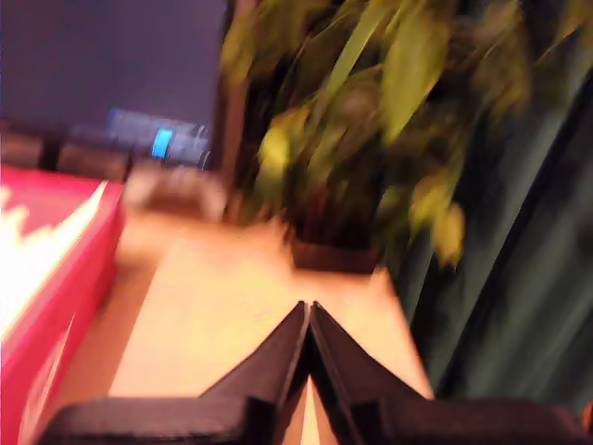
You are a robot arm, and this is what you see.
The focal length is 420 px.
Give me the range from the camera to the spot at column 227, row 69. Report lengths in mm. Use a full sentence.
The range from the camera to the spot at column 227, row 69 is 491 mm.
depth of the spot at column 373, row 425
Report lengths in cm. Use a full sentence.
Along the camera's viewing axis, the spot at column 373, row 425 is 5.9 cm out.
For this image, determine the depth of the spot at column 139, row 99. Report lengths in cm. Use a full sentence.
From the viewpoint of this photo, the spot at column 139, row 99 is 50.7 cm away.
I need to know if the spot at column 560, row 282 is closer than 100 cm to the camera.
Yes
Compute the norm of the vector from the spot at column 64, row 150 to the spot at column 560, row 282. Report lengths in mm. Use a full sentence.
From the spot at column 64, row 150 to the spot at column 560, row 282 it is 820 mm.
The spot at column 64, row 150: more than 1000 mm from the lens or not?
No
